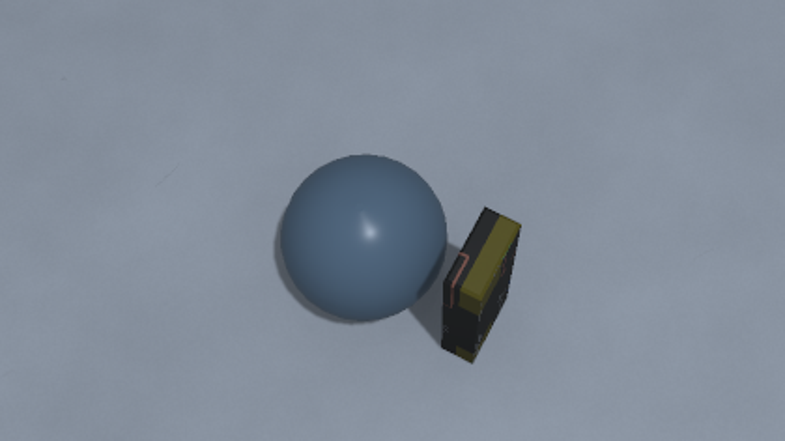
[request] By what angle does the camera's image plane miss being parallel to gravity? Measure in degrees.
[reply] 70
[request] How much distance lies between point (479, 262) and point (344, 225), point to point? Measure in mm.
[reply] 39
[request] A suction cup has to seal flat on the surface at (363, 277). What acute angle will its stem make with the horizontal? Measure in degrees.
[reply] 43
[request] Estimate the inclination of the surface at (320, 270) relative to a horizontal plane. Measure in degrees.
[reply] 51
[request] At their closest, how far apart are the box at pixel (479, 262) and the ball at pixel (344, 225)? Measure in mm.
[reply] 7
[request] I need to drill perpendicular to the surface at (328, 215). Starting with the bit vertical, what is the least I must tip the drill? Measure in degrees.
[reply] 22
